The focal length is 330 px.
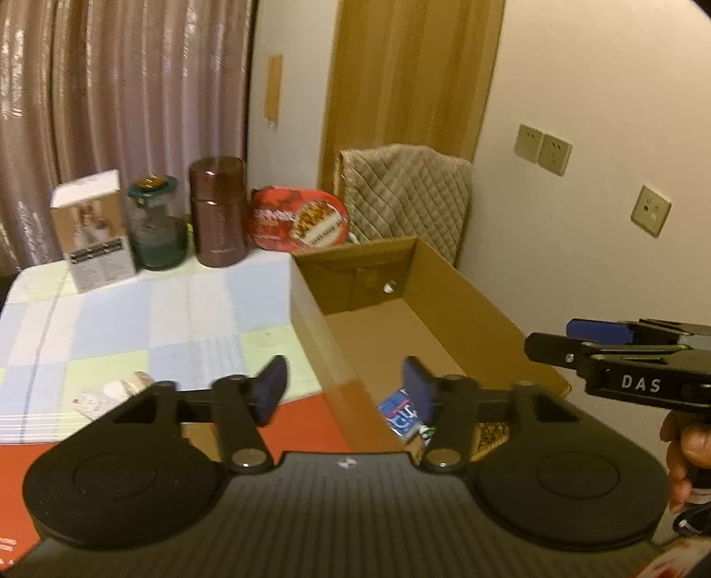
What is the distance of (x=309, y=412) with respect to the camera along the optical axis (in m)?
0.398

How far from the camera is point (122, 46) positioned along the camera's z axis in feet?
2.782

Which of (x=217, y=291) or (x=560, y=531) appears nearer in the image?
(x=560, y=531)

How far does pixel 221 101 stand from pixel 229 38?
294 mm

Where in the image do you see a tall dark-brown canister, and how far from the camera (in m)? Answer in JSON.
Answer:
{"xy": [220, 208], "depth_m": 0.550}

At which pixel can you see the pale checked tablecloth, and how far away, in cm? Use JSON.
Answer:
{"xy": [133, 320], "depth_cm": 46.5}

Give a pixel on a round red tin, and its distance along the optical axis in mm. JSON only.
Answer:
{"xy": [300, 218], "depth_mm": 647}

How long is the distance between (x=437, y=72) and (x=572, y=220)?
50.5cm

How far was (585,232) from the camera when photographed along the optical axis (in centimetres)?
66.0

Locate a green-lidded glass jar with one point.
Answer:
(155, 222)

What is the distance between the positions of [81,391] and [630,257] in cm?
106.3

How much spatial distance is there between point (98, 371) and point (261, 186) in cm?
99.6

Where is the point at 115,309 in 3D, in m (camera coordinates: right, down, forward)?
(-0.403, 0.046, 0.474)

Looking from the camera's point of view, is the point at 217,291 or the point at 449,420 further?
the point at 217,291

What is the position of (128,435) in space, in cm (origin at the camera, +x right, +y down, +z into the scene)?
(-5.1, 3.5, 5.9)

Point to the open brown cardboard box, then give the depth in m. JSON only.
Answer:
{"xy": [444, 311], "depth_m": 0.498}

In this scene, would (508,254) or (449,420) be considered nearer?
(449,420)

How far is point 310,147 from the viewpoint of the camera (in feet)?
2.503

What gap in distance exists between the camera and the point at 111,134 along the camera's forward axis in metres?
1.036

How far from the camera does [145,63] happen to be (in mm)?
925

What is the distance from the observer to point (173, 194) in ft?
1.740

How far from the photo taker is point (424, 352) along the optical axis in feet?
1.649
